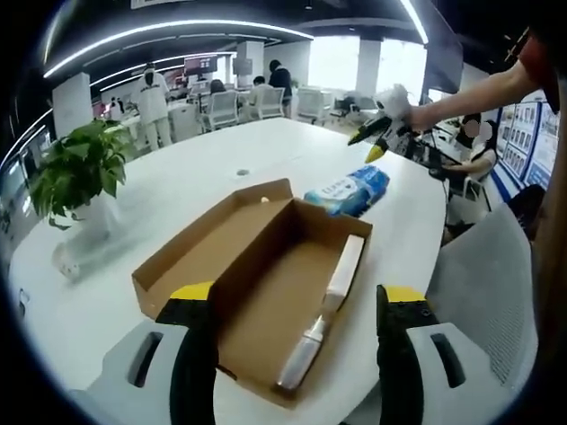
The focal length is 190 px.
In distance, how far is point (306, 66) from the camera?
4472mm

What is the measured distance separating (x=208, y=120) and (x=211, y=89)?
549mm

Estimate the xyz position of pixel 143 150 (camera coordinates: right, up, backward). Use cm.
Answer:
(-226.7, 95.9, -232.3)

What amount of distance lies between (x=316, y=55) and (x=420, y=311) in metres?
6.183

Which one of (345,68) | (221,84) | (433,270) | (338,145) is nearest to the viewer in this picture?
(433,270)

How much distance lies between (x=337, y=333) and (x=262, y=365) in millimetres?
120

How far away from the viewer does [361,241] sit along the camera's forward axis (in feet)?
0.979

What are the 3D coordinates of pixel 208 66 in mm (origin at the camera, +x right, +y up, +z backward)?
(-1356, 2493, -2390)

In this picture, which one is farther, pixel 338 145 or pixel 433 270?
pixel 338 145

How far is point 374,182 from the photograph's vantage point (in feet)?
1.575

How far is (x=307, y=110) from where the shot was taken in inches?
130.90

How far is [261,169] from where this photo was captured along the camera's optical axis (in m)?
0.620

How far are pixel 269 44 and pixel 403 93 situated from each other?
7103 mm

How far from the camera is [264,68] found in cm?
527.8

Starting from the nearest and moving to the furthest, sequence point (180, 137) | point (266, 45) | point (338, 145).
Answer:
point (338, 145) → point (180, 137) → point (266, 45)

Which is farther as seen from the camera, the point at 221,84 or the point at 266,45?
the point at 266,45

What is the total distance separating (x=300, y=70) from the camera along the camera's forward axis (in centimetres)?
464.6

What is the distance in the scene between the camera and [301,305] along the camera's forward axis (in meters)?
0.275

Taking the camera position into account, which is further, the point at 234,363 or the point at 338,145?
the point at 338,145

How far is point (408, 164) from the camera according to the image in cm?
72.6

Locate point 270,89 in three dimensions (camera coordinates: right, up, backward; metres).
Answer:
(-0.218, 1.903, -2.511)

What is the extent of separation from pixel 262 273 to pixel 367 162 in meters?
0.315

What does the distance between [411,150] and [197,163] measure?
1168mm
